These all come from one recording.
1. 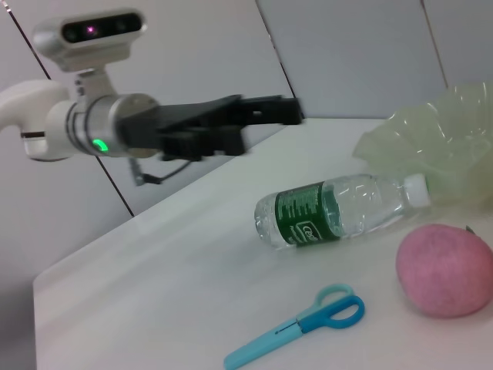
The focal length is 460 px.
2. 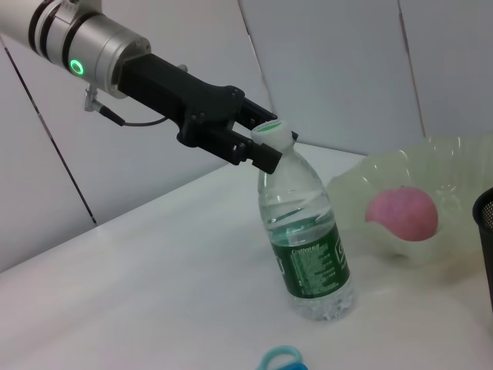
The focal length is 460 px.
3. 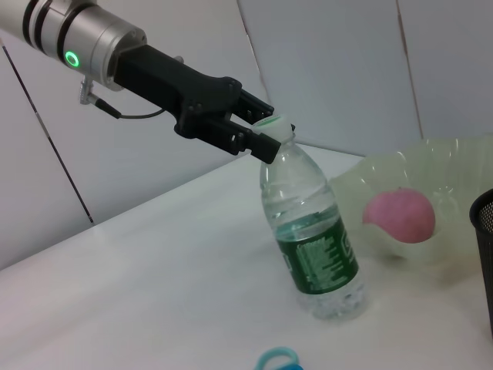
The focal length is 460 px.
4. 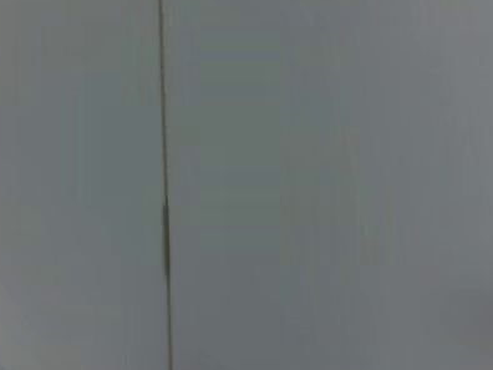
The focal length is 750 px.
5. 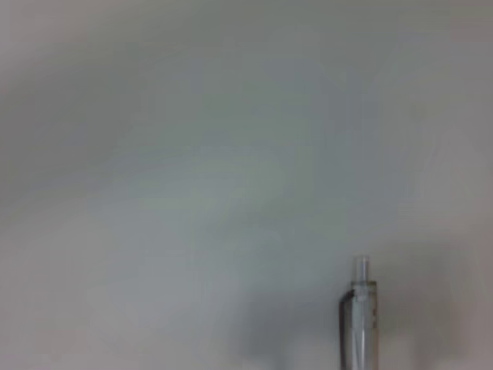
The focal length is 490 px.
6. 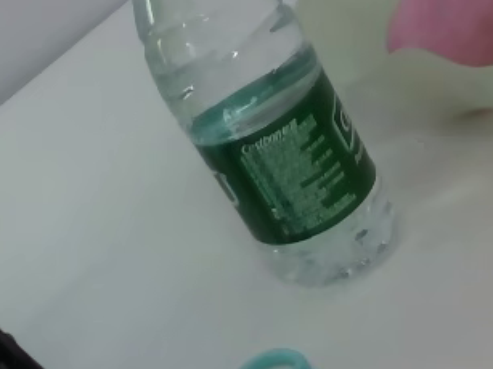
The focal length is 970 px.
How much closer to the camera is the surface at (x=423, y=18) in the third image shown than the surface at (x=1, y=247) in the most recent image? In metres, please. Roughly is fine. 0.09
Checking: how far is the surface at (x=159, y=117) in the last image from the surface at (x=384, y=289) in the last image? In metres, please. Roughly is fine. 0.30
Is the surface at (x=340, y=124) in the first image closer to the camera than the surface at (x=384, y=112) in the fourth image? no
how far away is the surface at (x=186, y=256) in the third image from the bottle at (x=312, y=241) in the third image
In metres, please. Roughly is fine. 0.27
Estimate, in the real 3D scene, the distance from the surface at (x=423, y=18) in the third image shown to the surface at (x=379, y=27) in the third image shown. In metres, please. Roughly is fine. 0.07
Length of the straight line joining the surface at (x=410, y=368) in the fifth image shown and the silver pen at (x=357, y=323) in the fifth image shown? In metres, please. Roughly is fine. 0.03
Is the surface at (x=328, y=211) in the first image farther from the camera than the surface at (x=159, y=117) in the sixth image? no
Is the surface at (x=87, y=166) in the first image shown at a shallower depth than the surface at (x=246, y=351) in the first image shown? no
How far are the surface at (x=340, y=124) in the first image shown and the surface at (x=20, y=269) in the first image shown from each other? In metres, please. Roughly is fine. 0.61
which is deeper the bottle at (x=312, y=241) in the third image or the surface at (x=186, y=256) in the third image surface at (x=186, y=256) in the third image
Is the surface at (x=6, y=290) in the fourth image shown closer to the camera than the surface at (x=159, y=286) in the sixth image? no
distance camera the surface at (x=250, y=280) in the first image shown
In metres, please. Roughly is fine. 0.49
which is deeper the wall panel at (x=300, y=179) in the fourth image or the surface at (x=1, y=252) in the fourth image surface at (x=1, y=252) in the fourth image
